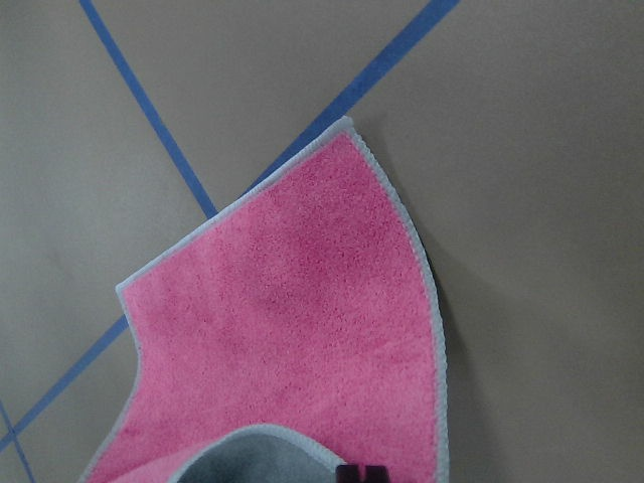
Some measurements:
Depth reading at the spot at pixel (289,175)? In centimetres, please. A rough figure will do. 27 cm
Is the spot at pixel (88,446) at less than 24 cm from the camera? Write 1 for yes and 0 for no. 0
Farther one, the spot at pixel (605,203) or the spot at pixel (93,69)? the spot at pixel (93,69)
